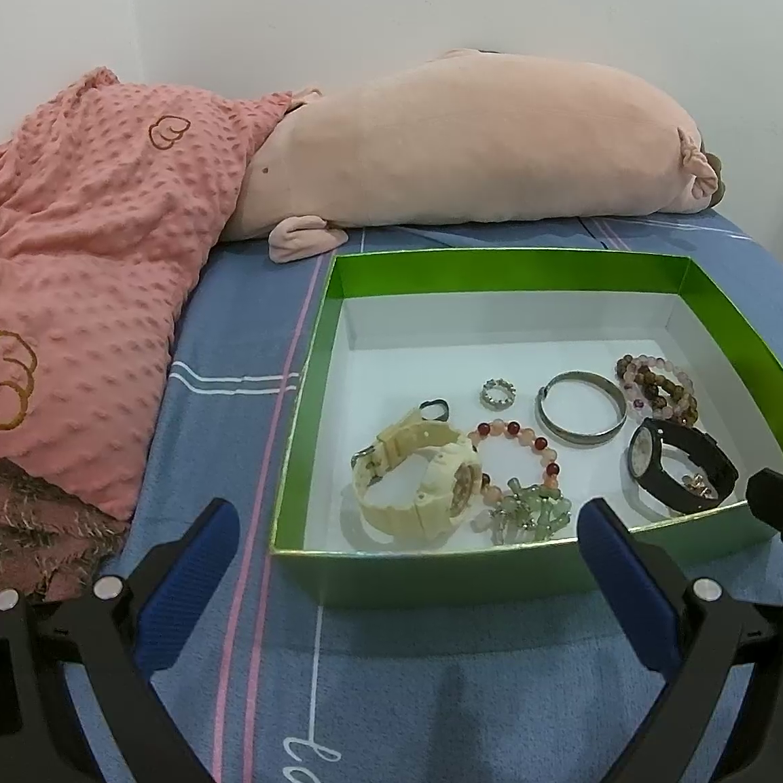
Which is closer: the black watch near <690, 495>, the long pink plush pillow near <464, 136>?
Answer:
the black watch
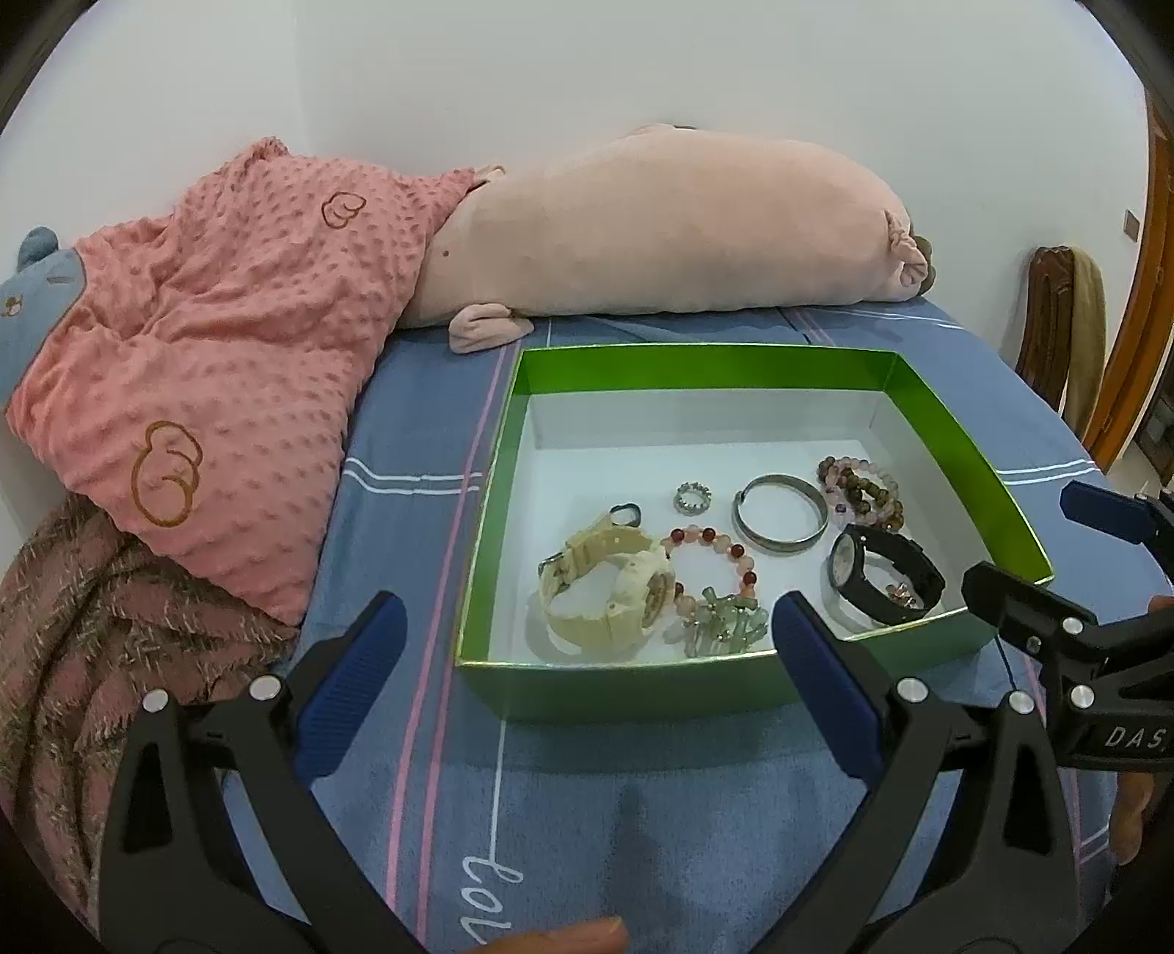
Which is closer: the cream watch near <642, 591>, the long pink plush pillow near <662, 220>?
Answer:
the cream watch
